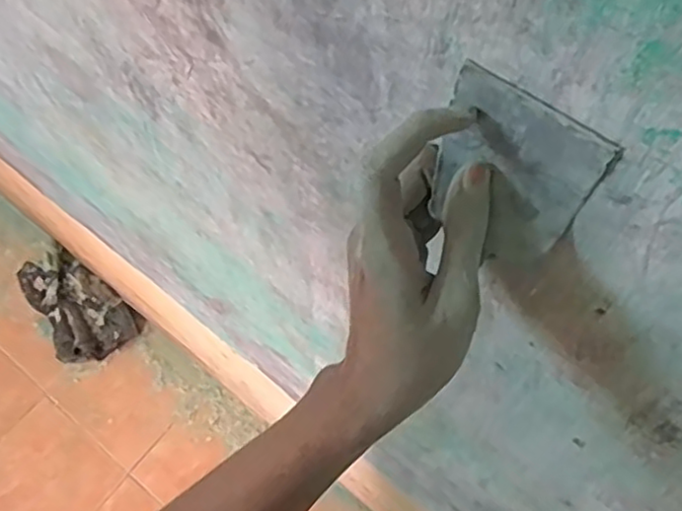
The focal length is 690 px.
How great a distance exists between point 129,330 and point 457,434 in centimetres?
120.0

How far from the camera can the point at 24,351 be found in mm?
1685

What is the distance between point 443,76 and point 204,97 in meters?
0.235

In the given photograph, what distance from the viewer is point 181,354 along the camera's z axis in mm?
1706

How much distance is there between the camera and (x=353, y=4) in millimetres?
297

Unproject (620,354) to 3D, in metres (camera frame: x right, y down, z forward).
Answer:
(0.148, 0.053, 0.372)

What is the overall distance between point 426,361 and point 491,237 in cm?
6.8

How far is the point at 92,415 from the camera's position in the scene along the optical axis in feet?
5.291

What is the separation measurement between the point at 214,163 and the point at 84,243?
0.981 meters

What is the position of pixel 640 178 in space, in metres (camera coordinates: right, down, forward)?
(0.113, -0.029, 0.267)

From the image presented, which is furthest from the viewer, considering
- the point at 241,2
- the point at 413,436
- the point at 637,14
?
the point at 413,436

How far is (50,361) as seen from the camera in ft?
5.508

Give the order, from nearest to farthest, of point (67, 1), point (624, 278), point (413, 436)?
point (624, 278), point (67, 1), point (413, 436)

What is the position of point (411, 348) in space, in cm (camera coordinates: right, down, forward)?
(3.3, 4.4, 32.5)

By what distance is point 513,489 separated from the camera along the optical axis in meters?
0.689

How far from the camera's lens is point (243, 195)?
58.0 cm

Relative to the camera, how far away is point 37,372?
5.438ft

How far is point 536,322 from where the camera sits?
1.343 ft

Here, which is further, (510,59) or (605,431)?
(605,431)

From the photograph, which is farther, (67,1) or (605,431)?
(67,1)

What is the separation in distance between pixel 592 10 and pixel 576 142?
5.9 cm

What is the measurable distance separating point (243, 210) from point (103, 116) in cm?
20.2

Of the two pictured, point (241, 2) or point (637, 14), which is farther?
point (241, 2)
